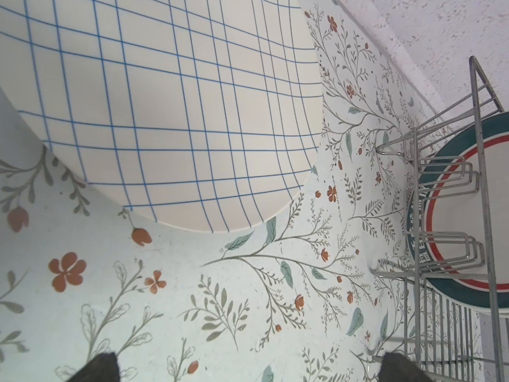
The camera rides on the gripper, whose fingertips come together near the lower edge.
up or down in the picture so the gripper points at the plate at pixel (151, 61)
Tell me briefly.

Up, in the camera frame.

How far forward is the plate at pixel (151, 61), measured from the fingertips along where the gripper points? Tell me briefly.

Close to 5.1 inches.

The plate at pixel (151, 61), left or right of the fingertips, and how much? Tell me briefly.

Maybe 2.5 inches to the left.

